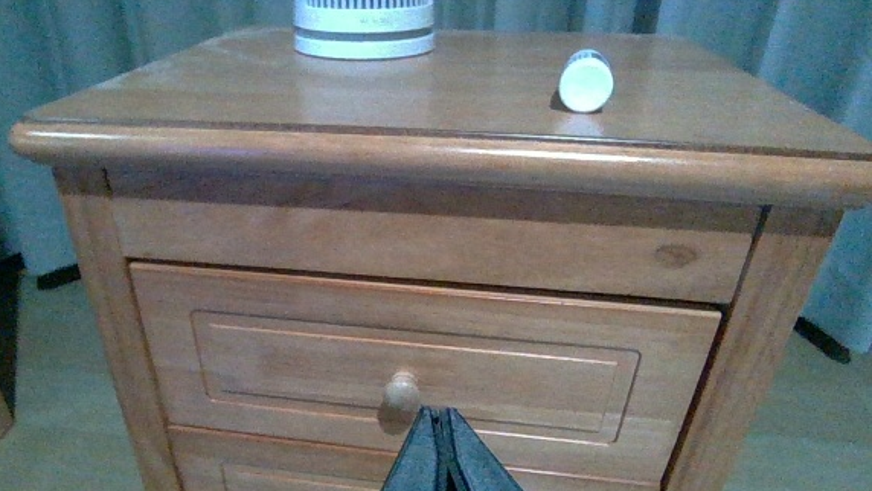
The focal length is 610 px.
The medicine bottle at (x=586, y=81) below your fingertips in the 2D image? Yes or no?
no
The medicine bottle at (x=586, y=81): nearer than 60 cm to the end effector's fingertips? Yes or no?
yes
